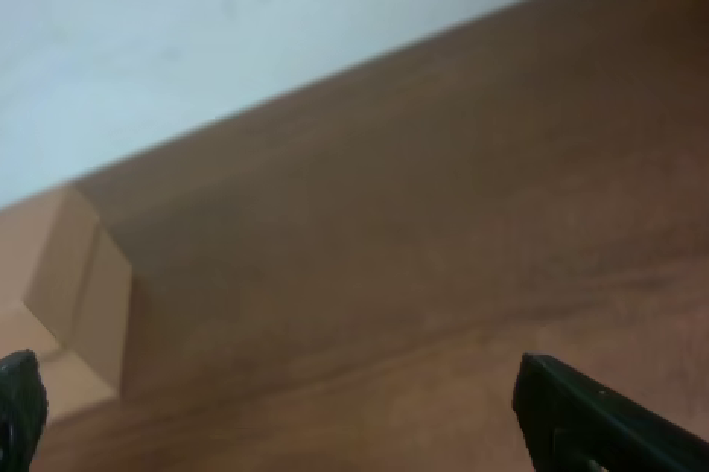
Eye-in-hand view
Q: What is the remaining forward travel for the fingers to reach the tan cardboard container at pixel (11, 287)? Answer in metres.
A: Roughly 0.165 metres ahead of the tips.
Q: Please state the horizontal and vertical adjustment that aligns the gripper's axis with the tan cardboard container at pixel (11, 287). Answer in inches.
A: Move the gripper 6.3 inches to the left and 3.8 inches down.
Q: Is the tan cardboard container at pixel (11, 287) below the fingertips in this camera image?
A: No.
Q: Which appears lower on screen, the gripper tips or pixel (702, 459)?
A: In the photo, pixel (702, 459) appears lower than the gripper tips.
